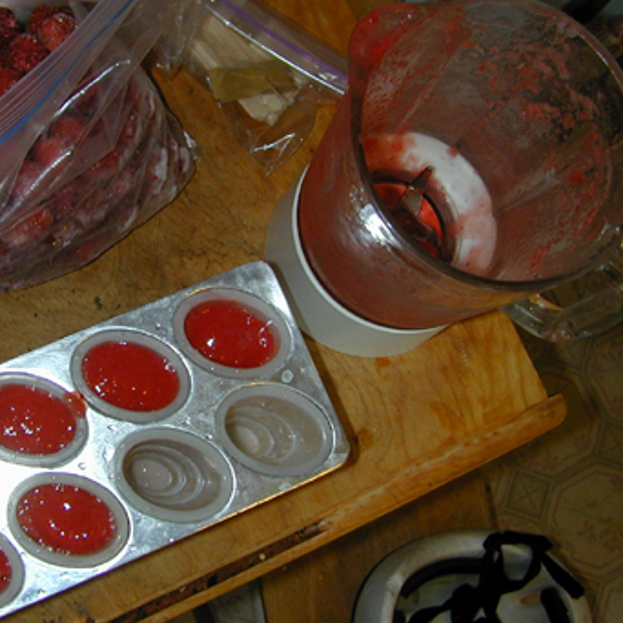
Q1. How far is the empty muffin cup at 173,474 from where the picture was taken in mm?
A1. 620 mm.

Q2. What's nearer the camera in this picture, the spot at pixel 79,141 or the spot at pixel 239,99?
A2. The spot at pixel 79,141.

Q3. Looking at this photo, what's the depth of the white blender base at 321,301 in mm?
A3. 607 mm.

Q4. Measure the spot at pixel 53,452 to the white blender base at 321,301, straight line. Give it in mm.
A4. 179 mm.

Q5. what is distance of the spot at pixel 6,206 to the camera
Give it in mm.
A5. 570 mm.

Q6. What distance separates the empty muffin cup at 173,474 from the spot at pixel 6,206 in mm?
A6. 191 mm.

